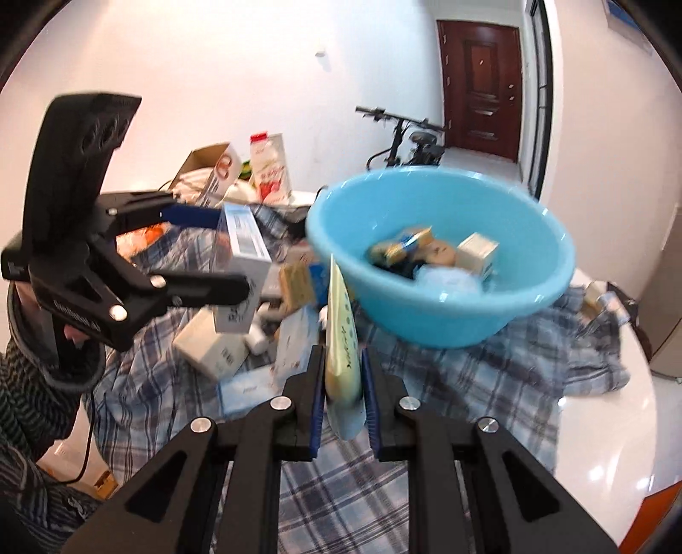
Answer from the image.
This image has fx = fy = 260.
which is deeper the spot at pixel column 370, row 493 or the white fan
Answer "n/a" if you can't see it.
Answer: n/a
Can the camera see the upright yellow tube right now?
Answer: yes
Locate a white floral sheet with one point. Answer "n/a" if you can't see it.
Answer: n/a
